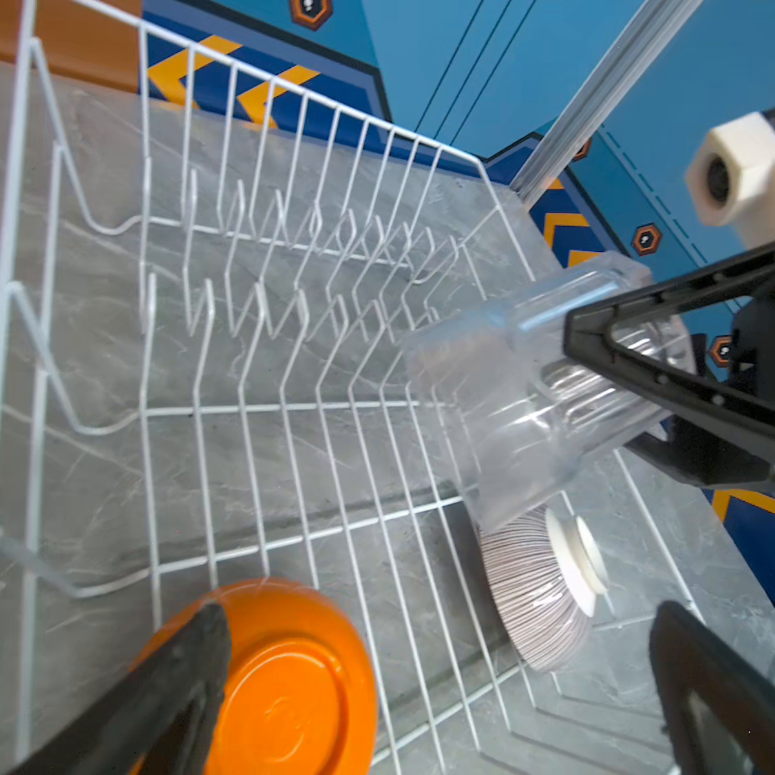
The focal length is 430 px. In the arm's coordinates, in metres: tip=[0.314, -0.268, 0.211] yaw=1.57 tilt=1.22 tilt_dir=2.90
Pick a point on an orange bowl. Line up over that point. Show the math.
Orange bowl: at (298, 719)
Where the gripper would land: (278, 690)
Gap right in the image ≈ 0.010 m
Gap up in the image ≈ -0.008 m
Image right, in the arm's axes = (cos(yaw), sin(yaw)) = (cos(1.57), sin(1.57)) = (0.001, 1.000)
Image up, in the arm's axes = (-sin(yaw), cos(yaw)) = (-1.000, 0.001)
Move = gap right × image right + gap up × image up = 0.010 × (0.001, 1.000) + (-0.008) × (-1.000, 0.001) = (0.008, 0.010) m
New position = tip + move = (0.314, -0.268) + (0.008, 0.010) = (0.322, -0.258) m
Length of the move = √(0.008² + 0.010²) = 0.013 m
Lined up before moving (within 0.02 m)? 0.013 < 0.02, so yes
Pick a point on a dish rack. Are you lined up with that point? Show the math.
Dish rack: at (349, 502)
Where the gripper would land: (278, 690)
Gap right in the image ≈ 0.047 m
Gap up in the image ≈ 0.113 m
Image right, in the arm's axes = (cos(yaw), sin(yaw)) = (cos(1.57), sin(1.57)) = (0.001, 1.000)
Image up, in the arm's axes = (-sin(yaw), cos(yaw)) = (-1.000, 0.001)
Move = gap right × image right + gap up × image up = 0.047 × (0.001, 1.000) + 0.113 × (-1.000, 0.001) = (-0.113, 0.047) m
New position = tip + move = (0.314, -0.268) + (-0.113, 0.047) = (0.201, -0.221) m
Length of the move = √((-0.113)² + 0.047²) = 0.122 m
Lined up (within 0.02 m)? 0.122 ≥ 0.02, so no
